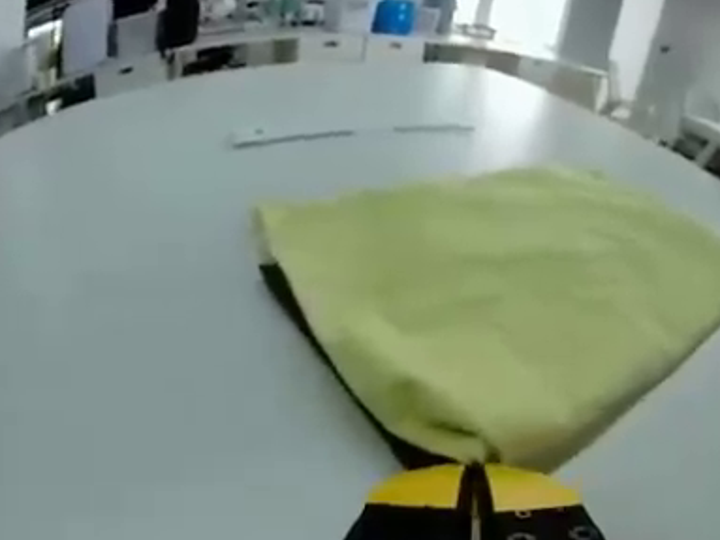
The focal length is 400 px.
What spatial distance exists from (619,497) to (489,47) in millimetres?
2926

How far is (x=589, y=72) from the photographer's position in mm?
2570

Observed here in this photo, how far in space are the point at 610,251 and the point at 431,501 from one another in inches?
9.11

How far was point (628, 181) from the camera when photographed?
0.38m

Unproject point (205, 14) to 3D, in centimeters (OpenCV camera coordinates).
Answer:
(-238.4, -342.5, 438.3)

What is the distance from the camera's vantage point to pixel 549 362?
0.515ft

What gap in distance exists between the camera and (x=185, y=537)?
0.355 feet

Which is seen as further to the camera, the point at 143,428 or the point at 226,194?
the point at 226,194

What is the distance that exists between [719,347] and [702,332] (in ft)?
0.05

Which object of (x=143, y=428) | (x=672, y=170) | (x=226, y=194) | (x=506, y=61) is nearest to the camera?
(x=143, y=428)

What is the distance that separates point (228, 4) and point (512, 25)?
152.23 inches

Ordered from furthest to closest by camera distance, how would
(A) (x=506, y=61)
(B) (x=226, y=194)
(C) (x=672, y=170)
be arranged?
1. (A) (x=506, y=61)
2. (C) (x=672, y=170)
3. (B) (x=226, y=194)

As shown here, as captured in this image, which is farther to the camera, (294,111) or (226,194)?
(294,111)

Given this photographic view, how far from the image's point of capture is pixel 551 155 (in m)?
0.41

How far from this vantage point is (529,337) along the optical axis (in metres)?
0.17

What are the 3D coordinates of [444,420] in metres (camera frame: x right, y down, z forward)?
(0.028, 0.054, 0.133)

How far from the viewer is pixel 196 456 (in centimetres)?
13.5

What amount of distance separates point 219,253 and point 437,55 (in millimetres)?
2698

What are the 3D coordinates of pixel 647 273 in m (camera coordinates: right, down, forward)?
(0.192, 0.000, 0.219)

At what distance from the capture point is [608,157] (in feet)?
1.45

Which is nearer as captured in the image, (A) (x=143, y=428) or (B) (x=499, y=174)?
(A) (x=143, y=428)

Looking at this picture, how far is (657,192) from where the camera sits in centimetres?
35.9

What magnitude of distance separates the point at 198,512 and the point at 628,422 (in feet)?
0.59
